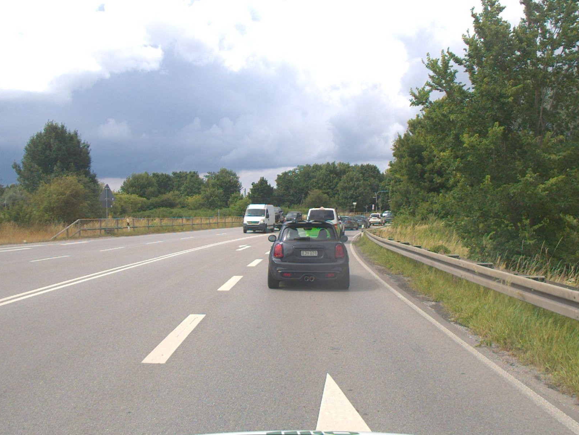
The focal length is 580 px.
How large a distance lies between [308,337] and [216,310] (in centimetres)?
243

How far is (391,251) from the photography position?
19.8m

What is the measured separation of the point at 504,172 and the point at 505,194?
2.20 meters

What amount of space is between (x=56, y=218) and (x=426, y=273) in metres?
41.1

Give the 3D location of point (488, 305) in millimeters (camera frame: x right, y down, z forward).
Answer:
(2797, 1176, 8272)

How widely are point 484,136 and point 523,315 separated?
10031 millimetres

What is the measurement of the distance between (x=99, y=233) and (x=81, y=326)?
32.4 metres

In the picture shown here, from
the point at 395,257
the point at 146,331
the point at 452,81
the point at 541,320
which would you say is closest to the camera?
the point at 541,320

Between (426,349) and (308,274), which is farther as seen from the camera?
(308,274)

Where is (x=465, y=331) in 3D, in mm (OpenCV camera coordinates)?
(2345, 1454, 7840)

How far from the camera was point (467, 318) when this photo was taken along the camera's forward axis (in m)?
8.37

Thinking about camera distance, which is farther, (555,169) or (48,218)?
(48,218)

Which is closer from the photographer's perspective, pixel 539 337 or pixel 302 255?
pixel 539 337

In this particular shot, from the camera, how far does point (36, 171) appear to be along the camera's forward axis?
235ft

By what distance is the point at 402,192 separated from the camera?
4696 centimetres

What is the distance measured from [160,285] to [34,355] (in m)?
6.48

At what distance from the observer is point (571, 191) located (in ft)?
51.5

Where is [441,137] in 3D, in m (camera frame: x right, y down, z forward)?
(4.27, -2.13, 16.43)

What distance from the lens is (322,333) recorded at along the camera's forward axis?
25.5 ft

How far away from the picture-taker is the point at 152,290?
11.9 m

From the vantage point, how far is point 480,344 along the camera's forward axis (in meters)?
6.95

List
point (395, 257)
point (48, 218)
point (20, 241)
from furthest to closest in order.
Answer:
point (48, 218) > point (20, 241) > point (395, 257)

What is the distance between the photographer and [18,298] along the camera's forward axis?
35.0 ft
